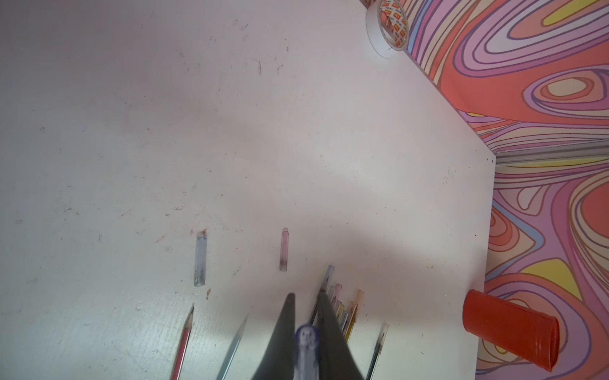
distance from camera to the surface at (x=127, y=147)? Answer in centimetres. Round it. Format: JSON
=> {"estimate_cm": 20}
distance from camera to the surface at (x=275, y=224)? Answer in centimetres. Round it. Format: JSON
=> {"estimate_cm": 28}
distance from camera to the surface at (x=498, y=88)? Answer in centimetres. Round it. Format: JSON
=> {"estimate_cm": 51}
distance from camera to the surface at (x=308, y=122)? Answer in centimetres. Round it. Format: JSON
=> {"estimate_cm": 31}
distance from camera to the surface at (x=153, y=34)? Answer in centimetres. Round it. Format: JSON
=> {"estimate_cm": 21}
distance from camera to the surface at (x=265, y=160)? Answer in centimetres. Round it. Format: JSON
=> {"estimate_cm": 27}
